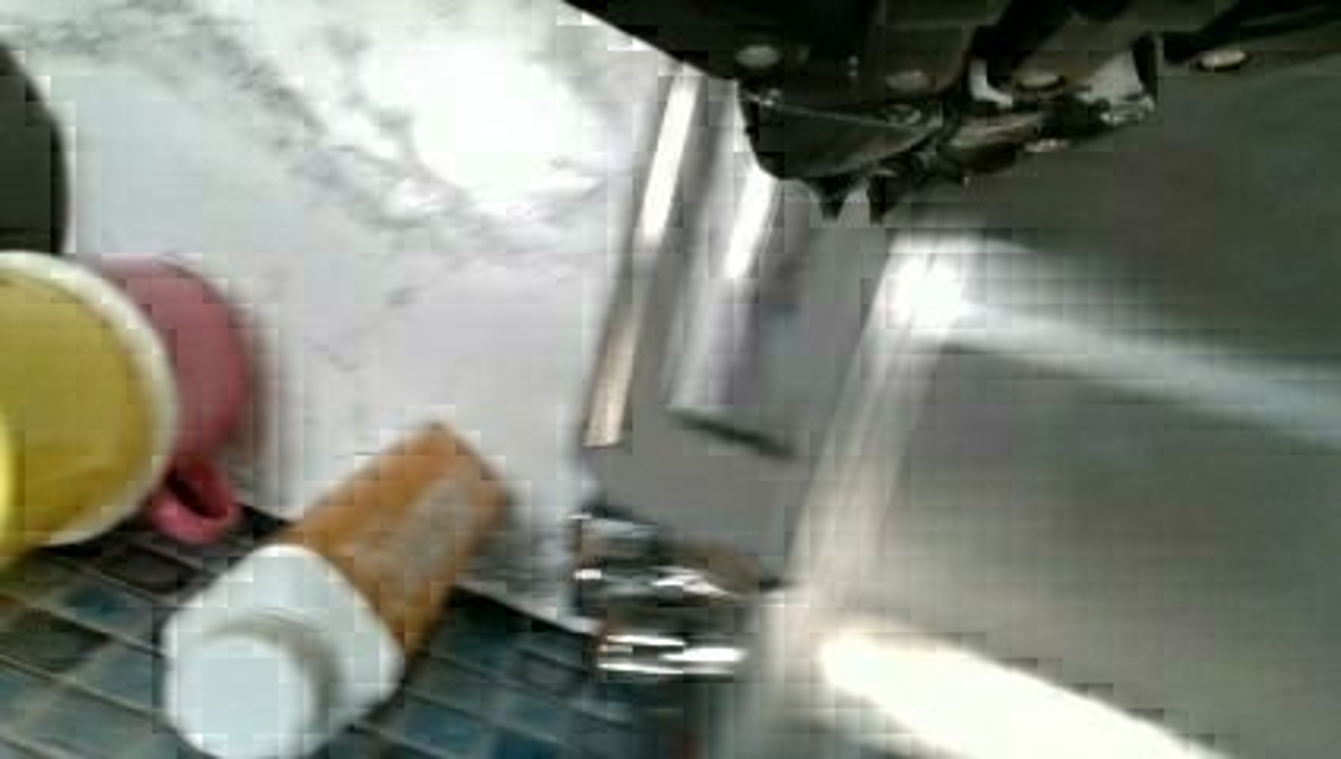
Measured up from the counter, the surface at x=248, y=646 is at 206 mm.
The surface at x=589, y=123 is 0 mm above the counter.
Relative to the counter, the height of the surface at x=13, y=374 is 135 mm.
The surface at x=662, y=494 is 219 mm above the counter.
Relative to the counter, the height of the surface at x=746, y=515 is 214 mm.
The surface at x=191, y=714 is 207 mm above the counter.
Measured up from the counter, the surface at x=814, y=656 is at 210 mm.
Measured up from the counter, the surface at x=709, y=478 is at 216 mm.
